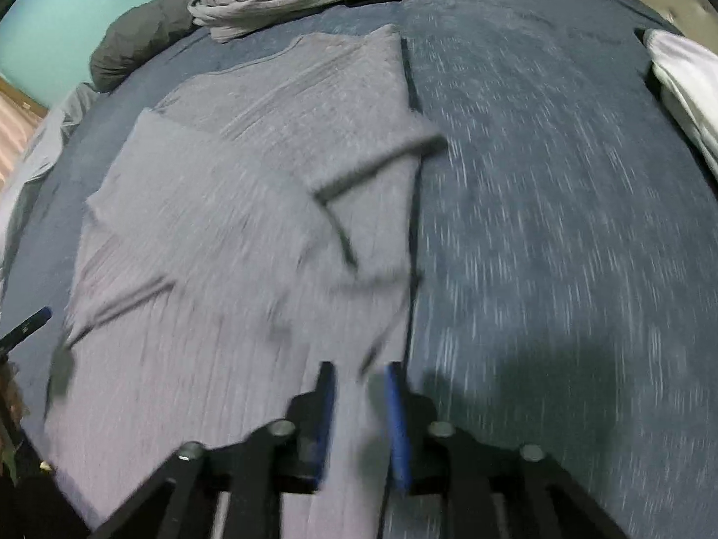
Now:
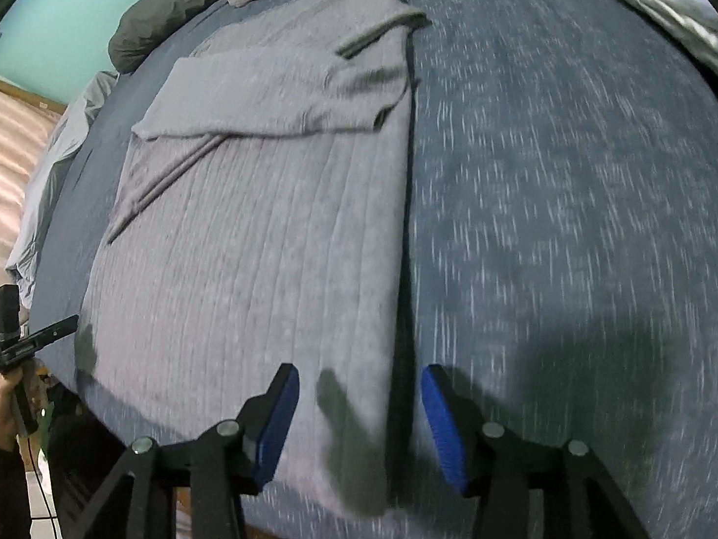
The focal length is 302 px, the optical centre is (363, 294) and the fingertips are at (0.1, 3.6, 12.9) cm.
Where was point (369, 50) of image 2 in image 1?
[361, 192]
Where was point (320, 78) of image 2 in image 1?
[293, 252]
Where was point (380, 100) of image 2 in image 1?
[369, 321]
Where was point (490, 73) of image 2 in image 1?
[516, 289]
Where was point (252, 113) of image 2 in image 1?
[208, 268]
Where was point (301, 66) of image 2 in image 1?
[269, 214]
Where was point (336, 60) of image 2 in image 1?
[315, 223]
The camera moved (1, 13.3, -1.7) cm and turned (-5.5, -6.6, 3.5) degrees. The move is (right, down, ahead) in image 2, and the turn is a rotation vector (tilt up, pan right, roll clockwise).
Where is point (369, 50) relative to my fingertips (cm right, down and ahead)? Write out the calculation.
Match in image 1: (361, 192)
Lens distortion: too large to triangulate
Depth by eye ≈ 20.1 cm
Right of the camera ≈ 0.5 cm
Down from the camera ≈ -21.5 cm
From the fingertips = (right, down, depth) − fingertips = (0.5, -21.5, 20.1) − (0.1, 3.6, 12.9) = (0.4, -25.1, 7.2) cm
Would the fingertips close on that exact spot? no
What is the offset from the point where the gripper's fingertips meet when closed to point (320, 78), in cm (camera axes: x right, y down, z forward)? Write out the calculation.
Match in image 1: (293, 252)
Lens distortion: too large to triangulate
Depth by eye ≈ 21.2 cm
Right of the camera ≈ -3.8 cm
Down from the camera ≈ -18.9 cm
From the fingertips = (right, down, depth) − fingertips = (-3.8, -18.9, 21.2) − (0.1, 3.6, 12.9) = (-3.9, -22.5, 8.3) cm
Would the fingertips close on that exact spot? no
